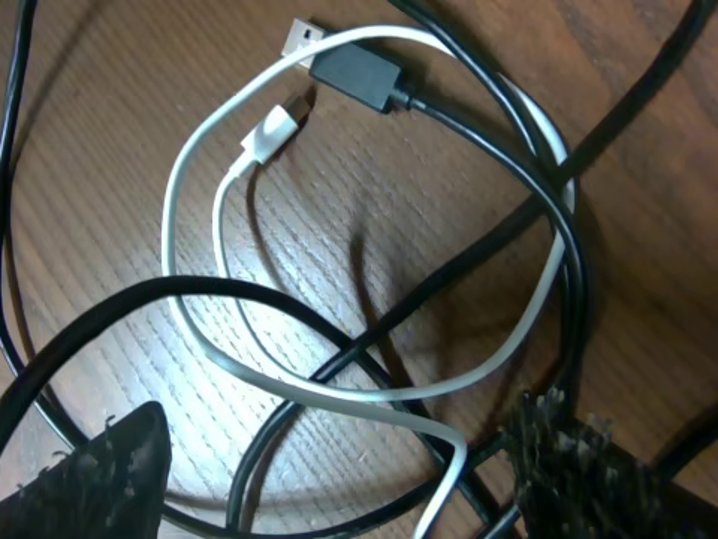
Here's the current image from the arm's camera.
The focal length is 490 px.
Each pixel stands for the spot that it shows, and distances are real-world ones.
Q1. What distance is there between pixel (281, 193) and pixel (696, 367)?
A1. I get 4.9 in.

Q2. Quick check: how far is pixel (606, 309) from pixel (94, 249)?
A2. Around 6.7 in.

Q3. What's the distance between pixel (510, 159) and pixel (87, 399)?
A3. Best guess: 6.8 in.

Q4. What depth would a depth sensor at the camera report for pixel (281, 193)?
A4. 6.1 in.

